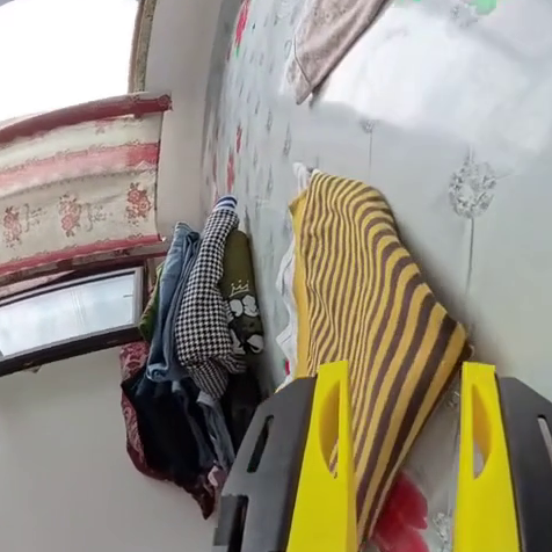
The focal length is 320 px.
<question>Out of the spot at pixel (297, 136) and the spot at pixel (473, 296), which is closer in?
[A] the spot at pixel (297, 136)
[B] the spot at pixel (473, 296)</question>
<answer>B</answer>
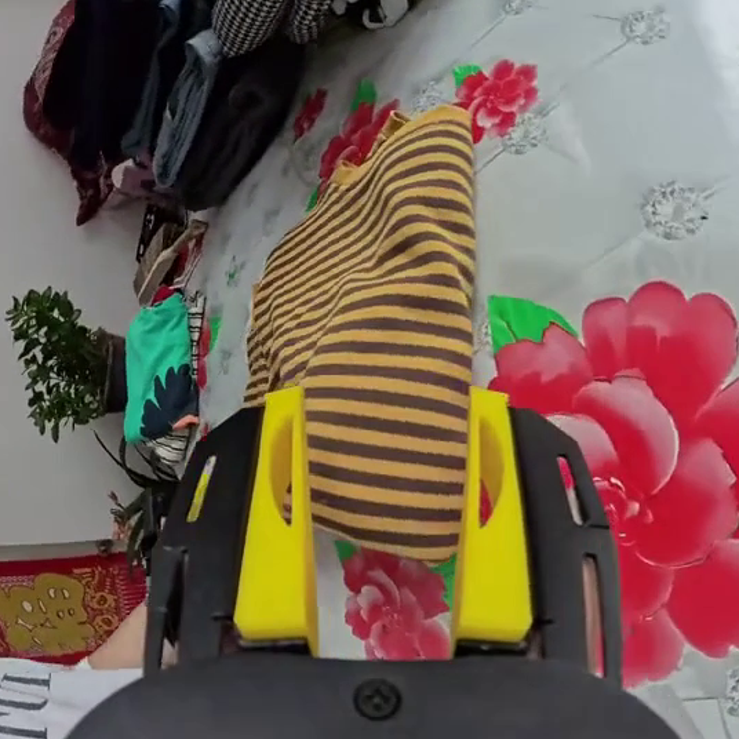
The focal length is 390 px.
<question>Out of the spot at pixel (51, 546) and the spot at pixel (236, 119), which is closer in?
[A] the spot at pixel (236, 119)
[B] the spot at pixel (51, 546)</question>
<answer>A</answer>
